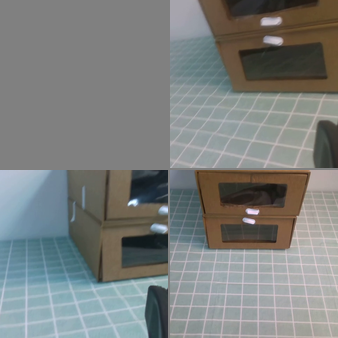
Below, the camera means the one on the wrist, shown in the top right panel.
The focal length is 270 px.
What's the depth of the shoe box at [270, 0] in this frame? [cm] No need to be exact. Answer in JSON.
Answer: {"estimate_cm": 46}
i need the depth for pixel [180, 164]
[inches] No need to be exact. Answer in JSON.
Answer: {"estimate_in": 20}
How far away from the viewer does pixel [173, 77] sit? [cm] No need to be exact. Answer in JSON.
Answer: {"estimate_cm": 85}
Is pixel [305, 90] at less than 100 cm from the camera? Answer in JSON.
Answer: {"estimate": true}
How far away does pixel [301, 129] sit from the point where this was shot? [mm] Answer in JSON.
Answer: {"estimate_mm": 485}
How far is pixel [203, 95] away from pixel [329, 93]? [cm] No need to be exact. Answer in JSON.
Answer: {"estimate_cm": 32}
